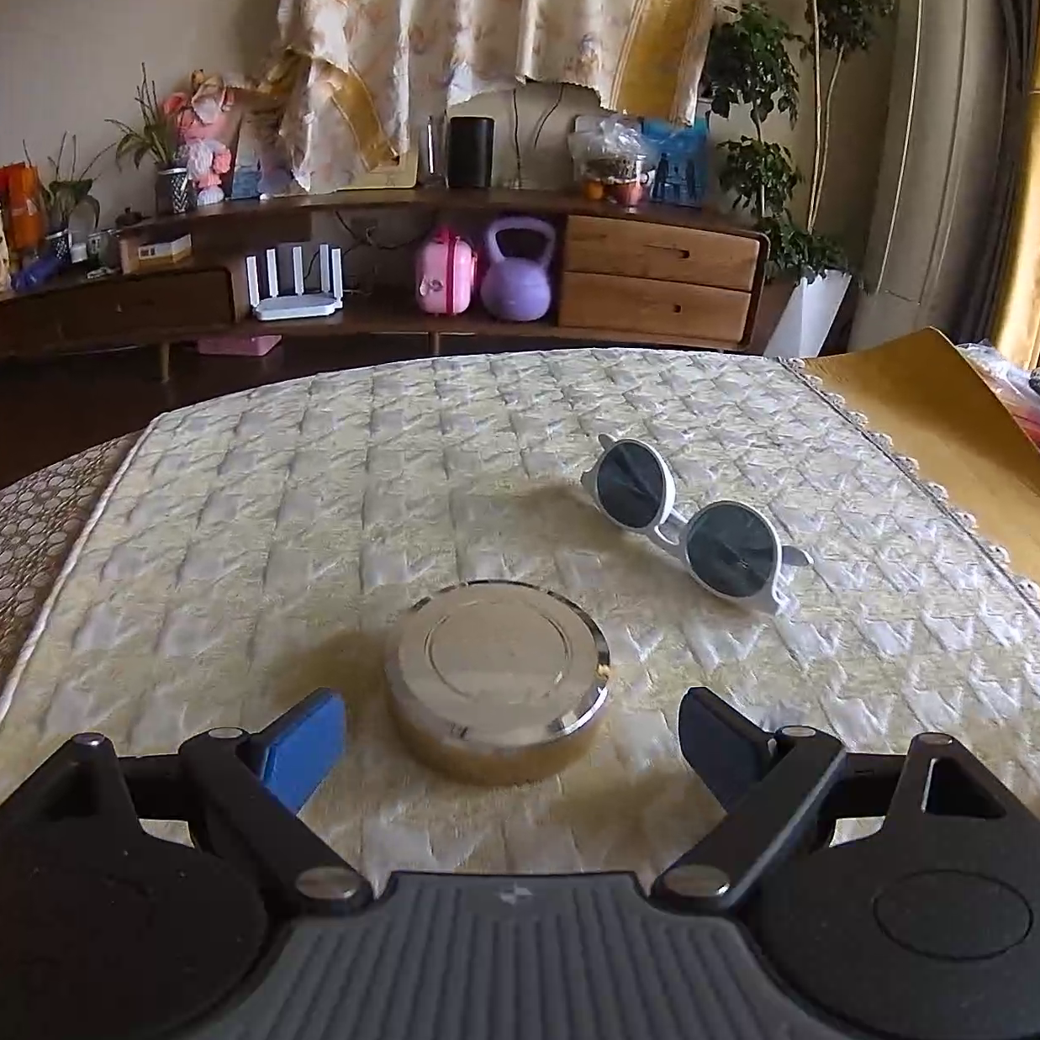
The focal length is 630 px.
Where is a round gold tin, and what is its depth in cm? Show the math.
Position in the image: (497, 679)
Edge pixels: (388, 682), (609, 682)
Size in the image = 609 - 388 = 221 px
True size ≈ 7.1 cm
Distance = focal length × true size / size in the image = 630 × 7.1 / 221 = 20.2 cm
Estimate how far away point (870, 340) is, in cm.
152.5
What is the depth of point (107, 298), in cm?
135.0
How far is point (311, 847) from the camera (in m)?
0.065
